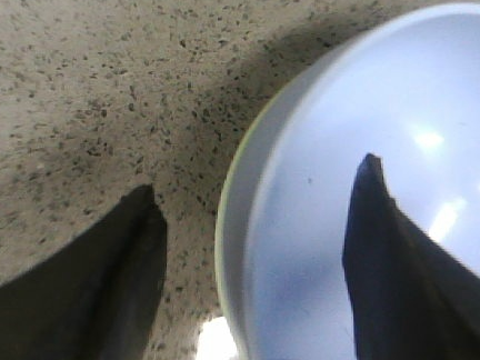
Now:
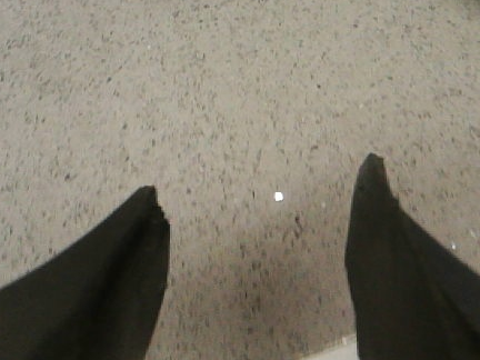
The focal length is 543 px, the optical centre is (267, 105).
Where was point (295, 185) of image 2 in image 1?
out of view
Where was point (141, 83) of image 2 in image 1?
out of view
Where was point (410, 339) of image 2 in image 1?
on the gripper
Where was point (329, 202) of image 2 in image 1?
out of view
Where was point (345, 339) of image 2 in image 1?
out of view
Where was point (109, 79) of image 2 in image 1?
out of view
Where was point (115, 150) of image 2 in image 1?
out of view
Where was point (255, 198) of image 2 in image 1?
out of view
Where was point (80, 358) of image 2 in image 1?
on the gripper
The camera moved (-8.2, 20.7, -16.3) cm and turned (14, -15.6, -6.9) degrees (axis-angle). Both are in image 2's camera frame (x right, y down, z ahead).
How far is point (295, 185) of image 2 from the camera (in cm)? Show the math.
In image 1: out of view, so can't triangulate
Depth by eye: about 29.1 cm
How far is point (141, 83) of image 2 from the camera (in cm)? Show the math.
In image 1: out of view, so can't triangulate
Depth by eye: about 32.0 cm
